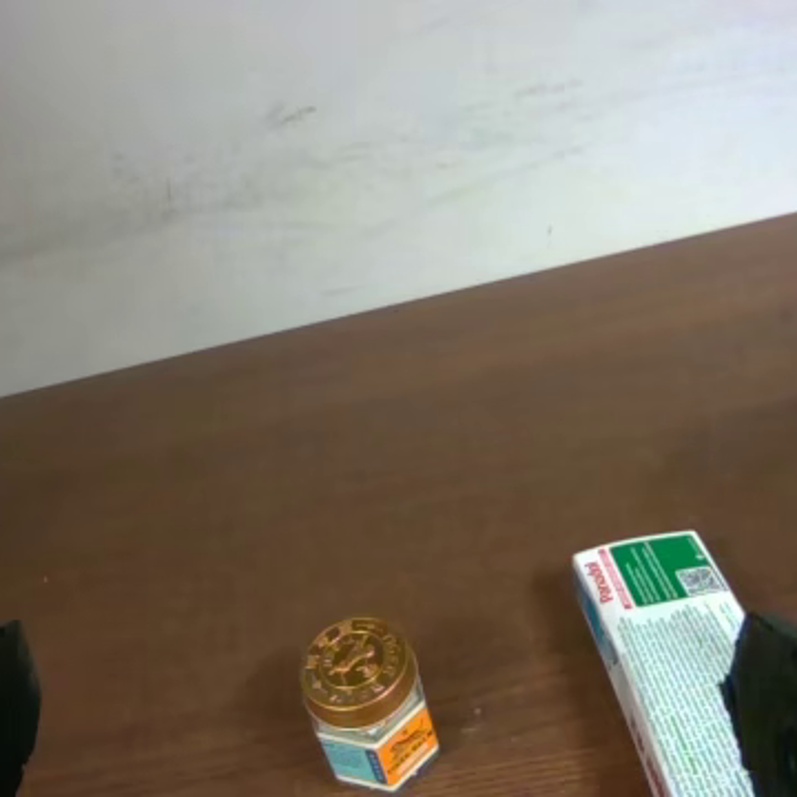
Quick check: width of the gold lid seen at [359, 663] (cm)? Use a full sentence. To grasp the gold lid seen at [359, 663], the gripper must open about 3.9 cm.
Could you estimate how far the box seen at [665, 616] is from the camera (cm)? Use a full sentence. The estimated depth of the box seen at [665, 616] from the camera is 25.9 cm.
How far would I have to move to get from the box seen at [665, 616] to the gold lid seen at [359, 663] in a straight line (cm)? Use a full sentence. A straight line from the box seen at [665, 616] to the gold lid seen at [359, 663] would be 11.1 cm long.
